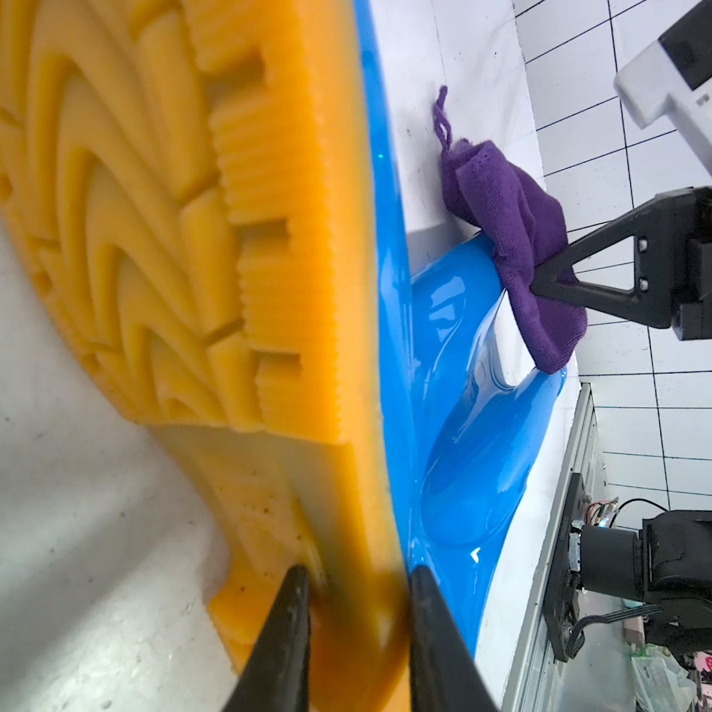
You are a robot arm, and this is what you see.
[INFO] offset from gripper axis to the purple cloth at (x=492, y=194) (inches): 3.3 right, 2.4 up
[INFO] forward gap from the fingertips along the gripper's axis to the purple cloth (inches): 7.0
